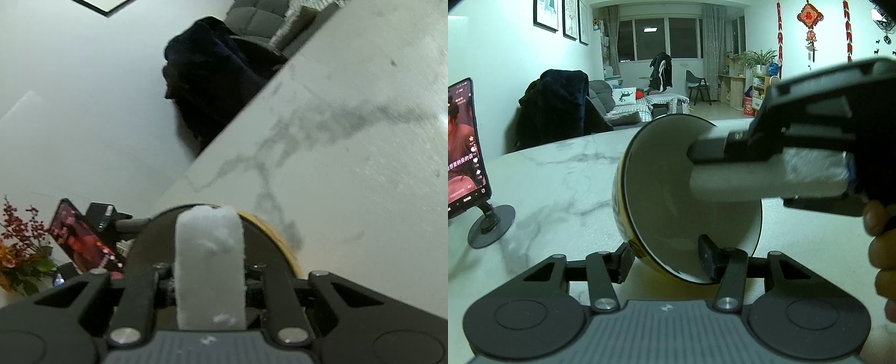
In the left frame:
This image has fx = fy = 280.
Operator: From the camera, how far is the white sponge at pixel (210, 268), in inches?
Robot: 3.2
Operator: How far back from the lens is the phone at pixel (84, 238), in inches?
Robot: 13.2
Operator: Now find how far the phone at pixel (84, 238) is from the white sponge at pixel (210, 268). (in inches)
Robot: 12.3
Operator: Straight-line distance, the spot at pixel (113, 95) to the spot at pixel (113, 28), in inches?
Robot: 21.2
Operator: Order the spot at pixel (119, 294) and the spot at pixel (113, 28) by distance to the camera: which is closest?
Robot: spot at pixel (119, 294)
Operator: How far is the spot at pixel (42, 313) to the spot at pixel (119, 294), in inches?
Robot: 1.2
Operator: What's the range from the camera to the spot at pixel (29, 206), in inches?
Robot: 29.2
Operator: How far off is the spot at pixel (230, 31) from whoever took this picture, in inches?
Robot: 38.1
